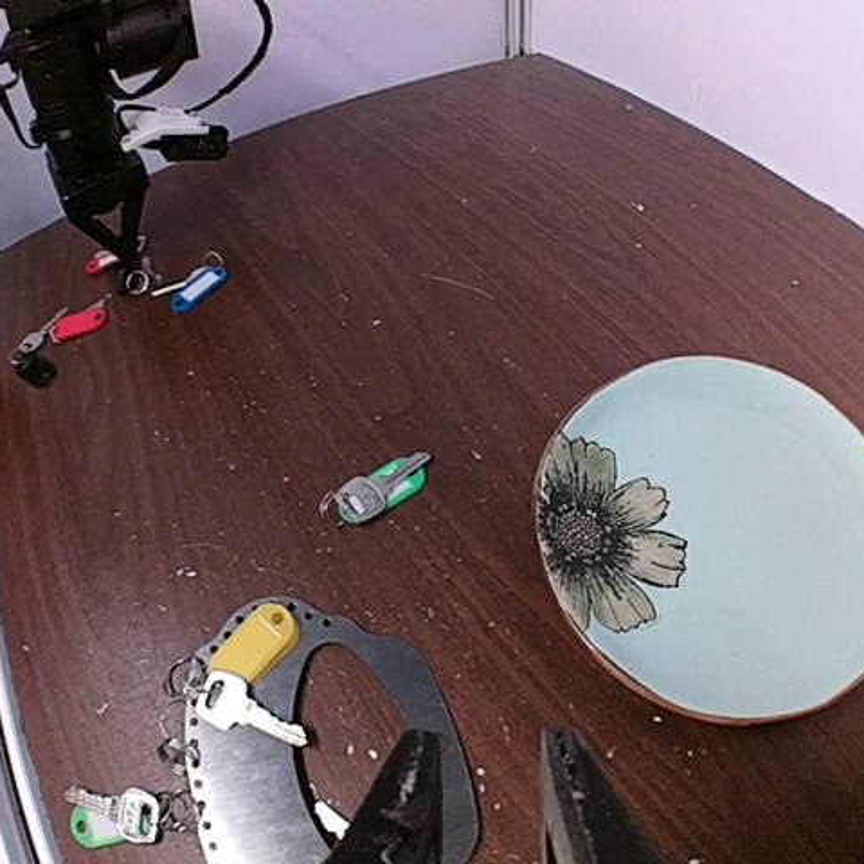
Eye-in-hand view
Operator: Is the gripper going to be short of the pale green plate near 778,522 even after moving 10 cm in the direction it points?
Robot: Yes.
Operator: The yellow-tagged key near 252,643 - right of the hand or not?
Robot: No.
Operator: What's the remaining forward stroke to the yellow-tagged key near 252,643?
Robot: Approximately 13.0 cm.
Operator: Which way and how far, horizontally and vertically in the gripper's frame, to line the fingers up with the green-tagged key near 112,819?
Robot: To center the green-tagged key near 112,819 on the tool axis, the gripper moves 16.5 cm to the left and 15.3 cm down.
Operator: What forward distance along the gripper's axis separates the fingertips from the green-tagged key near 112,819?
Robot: Close to 5.2 cm.
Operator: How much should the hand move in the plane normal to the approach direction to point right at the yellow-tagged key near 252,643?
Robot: It's 10.3 cm to the left and 10.2 cm down.
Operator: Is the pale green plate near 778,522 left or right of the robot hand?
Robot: Right for the pale green plate near 778,522.
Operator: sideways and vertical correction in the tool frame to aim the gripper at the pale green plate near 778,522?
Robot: Aligning the claw with the pale green plate near 778,522 in the gripper's frame takes 14.8 cm to the right and 6.7 cm down.
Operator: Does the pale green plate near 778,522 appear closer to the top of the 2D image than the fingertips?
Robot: Yes.
